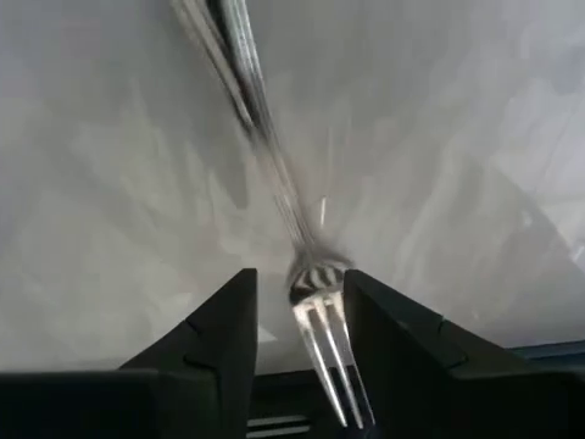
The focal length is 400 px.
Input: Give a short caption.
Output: Fork between gripper fingers
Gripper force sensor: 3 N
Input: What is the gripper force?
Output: The gripper force reads 3 N.
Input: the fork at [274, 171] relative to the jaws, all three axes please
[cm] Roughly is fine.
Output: Left by 1 cm, then up by 3 cm, then forward by 1 cm.
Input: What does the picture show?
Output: A shiny metal fork lies on a smooth grey surface, with its tines between two black gripper fingers.
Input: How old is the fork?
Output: Can't tell from the photo
